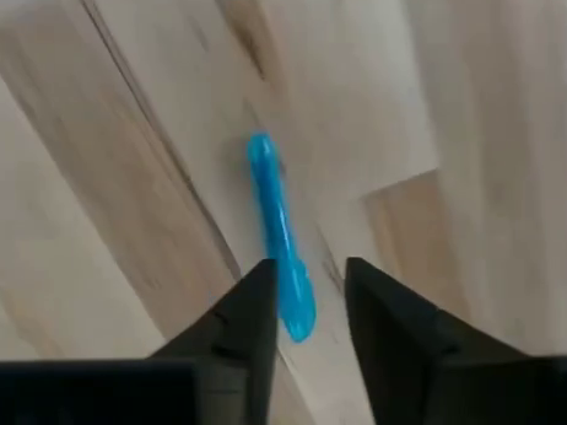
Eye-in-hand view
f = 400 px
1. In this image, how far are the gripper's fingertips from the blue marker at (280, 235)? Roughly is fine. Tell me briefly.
The blue marker at (280, 235) lies roughly 5 cm from the fingertips.
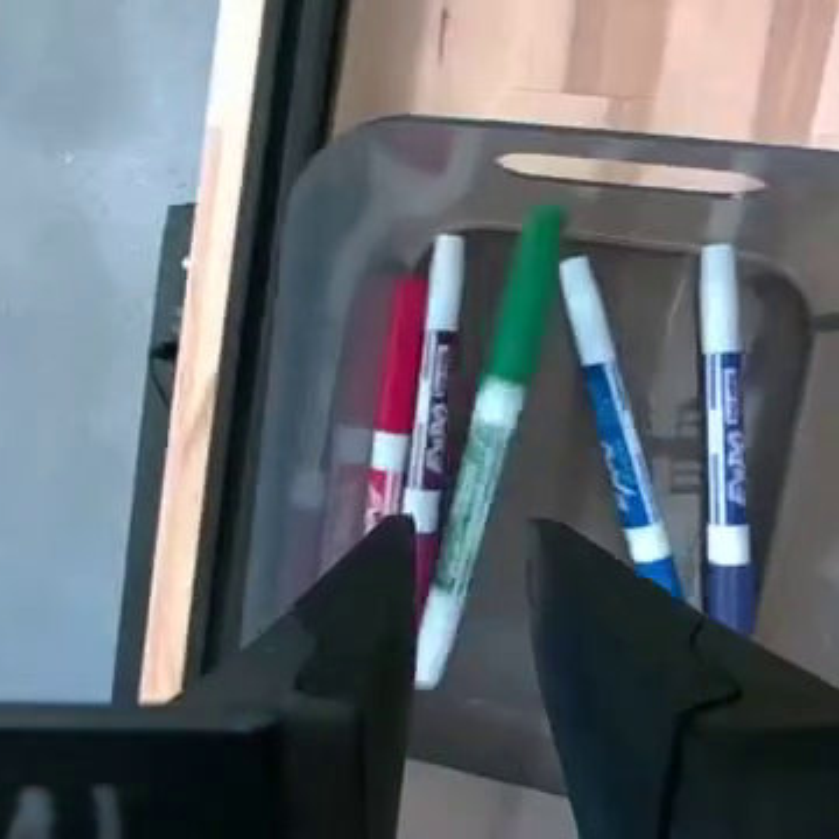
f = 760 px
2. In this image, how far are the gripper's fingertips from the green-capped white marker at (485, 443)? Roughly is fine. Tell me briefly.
The green-capped white marker at (485, 443) lies roughly 11 cm from the fingertips.
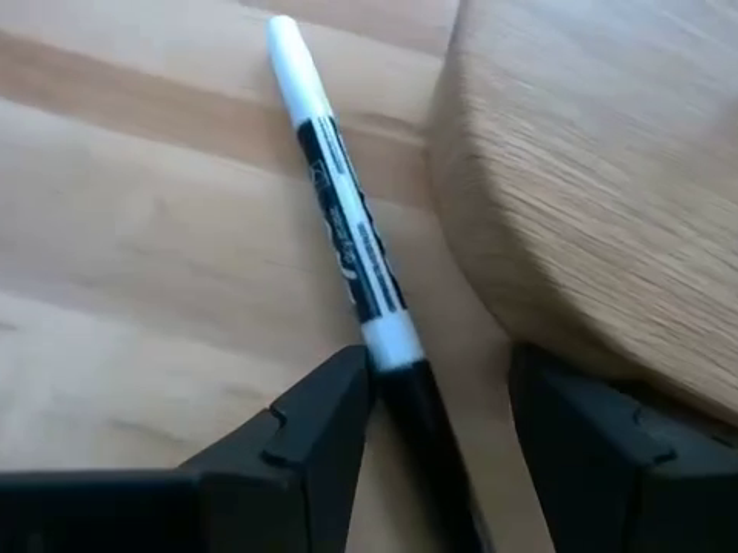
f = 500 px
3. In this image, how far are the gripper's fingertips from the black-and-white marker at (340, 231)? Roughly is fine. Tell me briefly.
The black-and-white marker at (340, 231) lies roughly 4 cm from the fingertips.
